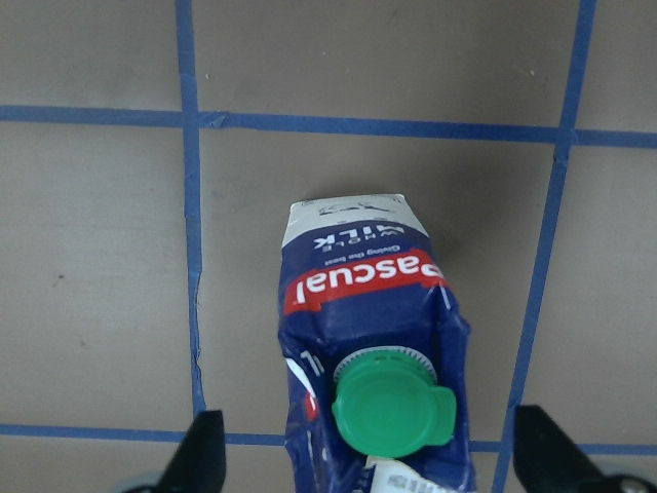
(1) How wide is the green cap, so I know how far to open the claw, in meters? Tell me briefly.
Solution: 0.035 metres wide.
(2) What's the camera depth reading for the green cap, in meters? Answer in a sentence.
Solution: The green cap sits about 0.138 metres away.
